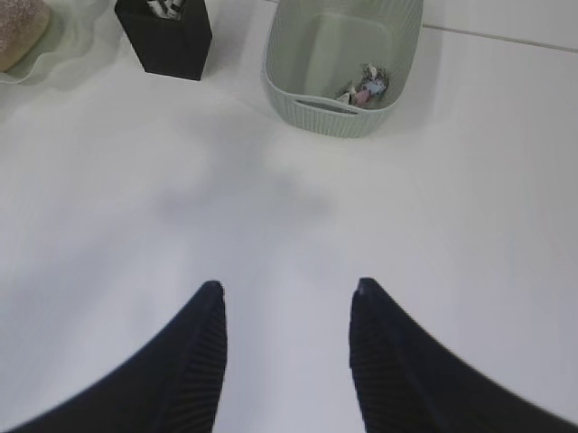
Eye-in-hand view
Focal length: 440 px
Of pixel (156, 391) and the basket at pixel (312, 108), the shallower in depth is pixel (156, 391).
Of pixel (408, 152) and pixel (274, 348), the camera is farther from pixel (408, 152).
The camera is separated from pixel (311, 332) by 460 mm.
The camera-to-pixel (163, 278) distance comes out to 479 mm.
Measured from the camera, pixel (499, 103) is 548 mm away.
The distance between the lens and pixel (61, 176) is 518 mm.
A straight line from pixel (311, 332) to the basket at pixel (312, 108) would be 233 mm long.
